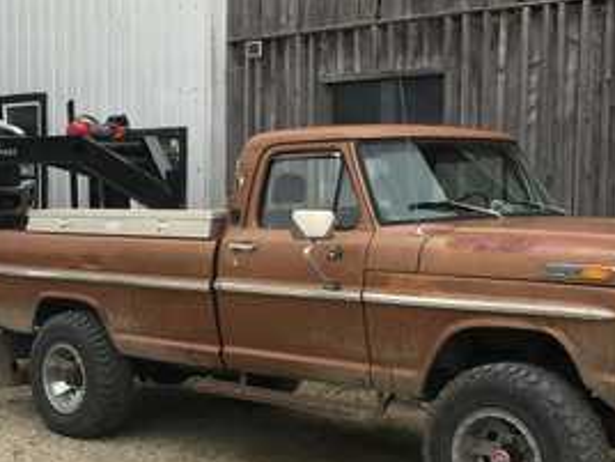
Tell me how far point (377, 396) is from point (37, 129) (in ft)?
32.1

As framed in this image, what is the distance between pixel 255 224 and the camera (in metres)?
6.64

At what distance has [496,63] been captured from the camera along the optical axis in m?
11.1

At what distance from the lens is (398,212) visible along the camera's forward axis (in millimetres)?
6161

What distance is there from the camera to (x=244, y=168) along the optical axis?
681cm

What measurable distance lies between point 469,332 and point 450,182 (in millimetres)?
1058

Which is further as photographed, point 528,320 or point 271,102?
point 271,102

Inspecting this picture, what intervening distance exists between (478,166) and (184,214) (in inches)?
69.0

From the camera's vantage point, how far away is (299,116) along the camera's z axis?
1244 centimetres

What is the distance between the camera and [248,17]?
12833 millimetres

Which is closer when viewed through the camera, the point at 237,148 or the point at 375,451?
the point at 375,451

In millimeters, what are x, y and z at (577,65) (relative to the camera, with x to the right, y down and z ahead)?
(2409, -1484, 10638)

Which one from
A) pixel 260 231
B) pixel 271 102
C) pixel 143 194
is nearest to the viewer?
pixel 260 231

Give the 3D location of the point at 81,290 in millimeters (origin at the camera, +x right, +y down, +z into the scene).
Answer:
(-1479, 391, 7388)

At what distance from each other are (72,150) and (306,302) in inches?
134

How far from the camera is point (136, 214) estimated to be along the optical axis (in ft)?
23.5

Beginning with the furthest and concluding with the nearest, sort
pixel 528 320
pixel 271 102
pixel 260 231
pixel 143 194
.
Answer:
pixel 271 102
pixel 143 194
pixel 260 231
pixel 528 320

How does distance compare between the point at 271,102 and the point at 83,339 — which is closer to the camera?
the point at 83,339

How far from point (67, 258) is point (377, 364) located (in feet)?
8.09

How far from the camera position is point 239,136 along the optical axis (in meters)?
12.9

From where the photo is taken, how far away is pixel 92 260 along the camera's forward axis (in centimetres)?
730

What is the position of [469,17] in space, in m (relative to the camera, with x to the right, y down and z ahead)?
(1.54, -2.05, 11.24)

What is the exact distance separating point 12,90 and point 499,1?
7123 mm
